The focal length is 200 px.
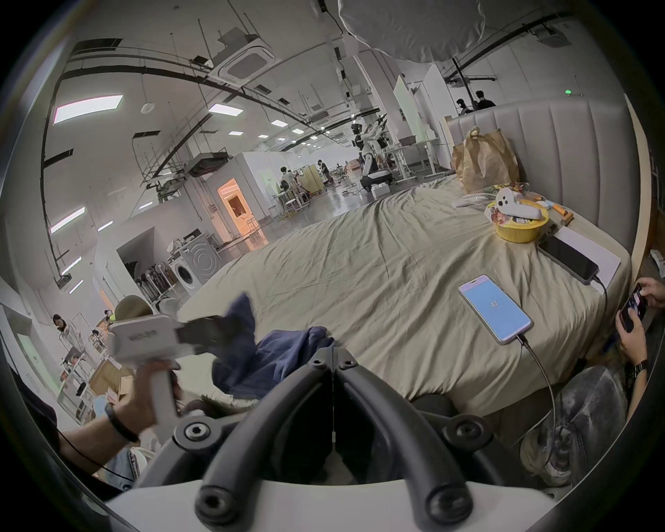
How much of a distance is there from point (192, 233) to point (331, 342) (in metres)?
8.48

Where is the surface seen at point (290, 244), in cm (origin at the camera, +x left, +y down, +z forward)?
(24.1, -12.4, 109.7)

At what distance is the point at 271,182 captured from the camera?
7263 mm

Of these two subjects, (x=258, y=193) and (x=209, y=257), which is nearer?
(x=209, y=257)

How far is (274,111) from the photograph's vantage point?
18.782ft

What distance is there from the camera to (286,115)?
231.48 inches

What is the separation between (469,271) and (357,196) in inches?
170.37

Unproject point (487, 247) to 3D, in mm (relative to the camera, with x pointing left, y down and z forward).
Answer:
(-381, -46, 386)

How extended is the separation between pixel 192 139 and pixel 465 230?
29.021ft

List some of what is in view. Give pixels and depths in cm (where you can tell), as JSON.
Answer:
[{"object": "shirt", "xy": [273, 355]}, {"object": "lit phone", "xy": [495, 309], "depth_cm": 25.2}, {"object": "brown paper bag", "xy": [484, 162], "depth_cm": 52.5}, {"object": "padded headboard", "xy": [561, 145]}, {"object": "yellow bowl", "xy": [519, 229]}]

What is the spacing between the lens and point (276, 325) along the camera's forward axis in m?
0.49

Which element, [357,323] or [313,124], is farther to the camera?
[313,124]

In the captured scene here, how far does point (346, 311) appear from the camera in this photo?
0.43 m

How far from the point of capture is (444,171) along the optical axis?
317.9cm

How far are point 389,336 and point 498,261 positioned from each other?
11.68 inches

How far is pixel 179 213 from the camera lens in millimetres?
6183

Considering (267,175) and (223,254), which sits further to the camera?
(267,175)

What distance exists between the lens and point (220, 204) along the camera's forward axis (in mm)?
6994
